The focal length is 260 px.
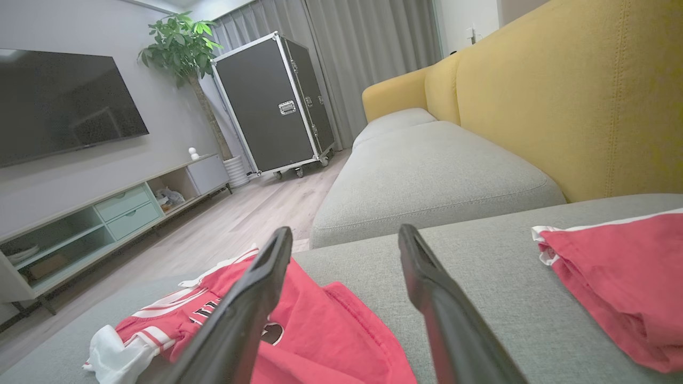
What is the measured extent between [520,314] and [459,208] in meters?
0.35

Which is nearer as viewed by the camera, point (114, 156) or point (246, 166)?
point (114, 156)

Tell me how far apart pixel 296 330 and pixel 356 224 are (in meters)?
0.39

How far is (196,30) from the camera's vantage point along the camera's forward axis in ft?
9.21

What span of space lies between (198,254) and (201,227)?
59.2cm

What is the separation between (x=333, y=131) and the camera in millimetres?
3527

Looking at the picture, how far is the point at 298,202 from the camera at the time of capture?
1992mm

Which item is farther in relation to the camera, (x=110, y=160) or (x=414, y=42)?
(x=414, y=42)

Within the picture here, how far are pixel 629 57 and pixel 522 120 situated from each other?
0.32 m

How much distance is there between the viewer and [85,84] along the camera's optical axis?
77.76 inches

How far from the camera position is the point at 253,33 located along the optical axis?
10.733 feet

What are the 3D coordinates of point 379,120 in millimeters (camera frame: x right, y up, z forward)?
(326, 822, 2310)

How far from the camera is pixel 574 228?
254 millimetres

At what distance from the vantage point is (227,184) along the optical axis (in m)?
3.11

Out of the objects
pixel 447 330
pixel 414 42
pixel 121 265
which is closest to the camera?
pixel 447 330

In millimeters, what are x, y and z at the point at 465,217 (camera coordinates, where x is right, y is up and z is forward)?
(255, -9, 542)

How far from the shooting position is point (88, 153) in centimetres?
201.2
